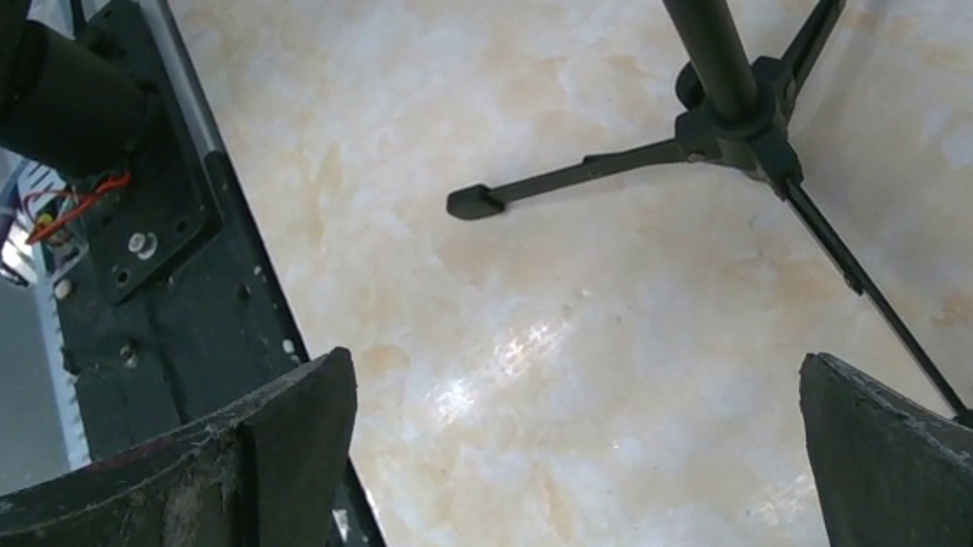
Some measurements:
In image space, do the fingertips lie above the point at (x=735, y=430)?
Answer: yes
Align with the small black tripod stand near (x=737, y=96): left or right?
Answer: right
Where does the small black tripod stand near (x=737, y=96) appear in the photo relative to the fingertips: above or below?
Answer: above
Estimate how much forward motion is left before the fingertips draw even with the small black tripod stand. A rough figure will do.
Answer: 9 centimeters
